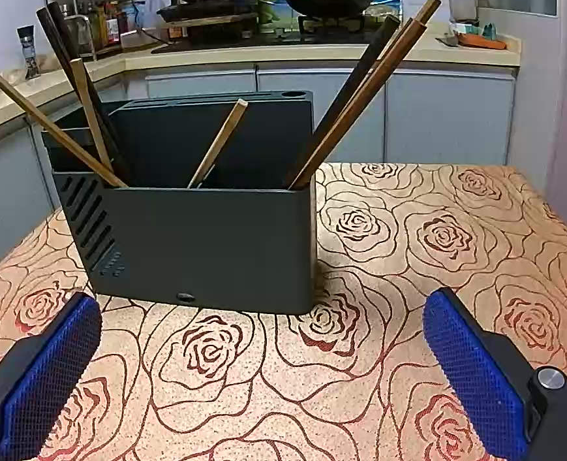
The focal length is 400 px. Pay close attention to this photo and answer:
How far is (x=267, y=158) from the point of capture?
0.974 ft

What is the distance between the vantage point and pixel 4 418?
56 millimetres

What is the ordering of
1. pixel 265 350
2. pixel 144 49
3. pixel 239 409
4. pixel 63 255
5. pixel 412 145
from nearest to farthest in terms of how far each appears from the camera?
pixel 239 409
pixel 265 350
pixel 63 255
pixel 412 145
pixel 144 49

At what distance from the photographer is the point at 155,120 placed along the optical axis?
291mm

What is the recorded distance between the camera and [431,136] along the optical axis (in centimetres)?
106.9

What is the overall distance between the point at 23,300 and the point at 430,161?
3.506ft

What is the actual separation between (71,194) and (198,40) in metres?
1.129

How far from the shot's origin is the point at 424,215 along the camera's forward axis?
1.436 ft

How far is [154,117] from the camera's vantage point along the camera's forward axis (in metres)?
0.290

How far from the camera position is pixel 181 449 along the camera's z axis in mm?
220

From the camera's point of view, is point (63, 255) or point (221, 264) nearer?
point (221, 264)

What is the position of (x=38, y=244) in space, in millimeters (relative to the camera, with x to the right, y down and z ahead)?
(-298, 25, 426)

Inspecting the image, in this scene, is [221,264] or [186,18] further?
[186,18]

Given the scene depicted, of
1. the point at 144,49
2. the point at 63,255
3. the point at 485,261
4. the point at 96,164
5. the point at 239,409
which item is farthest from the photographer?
the point at 144,49

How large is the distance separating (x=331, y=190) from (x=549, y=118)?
2.090 ft

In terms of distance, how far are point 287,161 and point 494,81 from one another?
3.068ft

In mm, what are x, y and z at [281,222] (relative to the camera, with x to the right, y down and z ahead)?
(-1, -6, 275)

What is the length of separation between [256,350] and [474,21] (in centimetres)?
144.8

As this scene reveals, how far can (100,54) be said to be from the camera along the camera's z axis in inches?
49.07

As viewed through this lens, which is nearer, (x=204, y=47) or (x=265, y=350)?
(x=265, y=350)

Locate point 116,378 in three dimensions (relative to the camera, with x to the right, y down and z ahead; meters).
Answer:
(-0.122, 0.113, 0.267)

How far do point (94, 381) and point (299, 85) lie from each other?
3.191 feet

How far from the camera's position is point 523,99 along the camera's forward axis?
2.920ft
